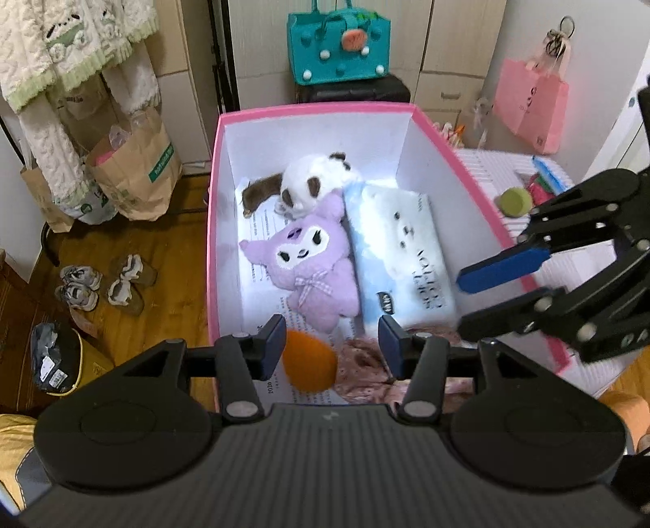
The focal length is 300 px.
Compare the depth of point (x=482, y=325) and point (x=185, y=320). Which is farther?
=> point (x=185, y=320)
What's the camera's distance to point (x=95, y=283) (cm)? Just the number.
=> 94.1
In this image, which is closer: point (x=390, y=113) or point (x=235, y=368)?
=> point (x=235, y=368)
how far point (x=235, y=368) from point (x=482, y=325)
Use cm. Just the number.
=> 11.9
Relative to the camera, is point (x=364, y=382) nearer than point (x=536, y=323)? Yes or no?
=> No.
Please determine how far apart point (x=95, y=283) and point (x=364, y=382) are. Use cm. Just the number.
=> 120.5
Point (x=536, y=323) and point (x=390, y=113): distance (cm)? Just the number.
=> 25.6
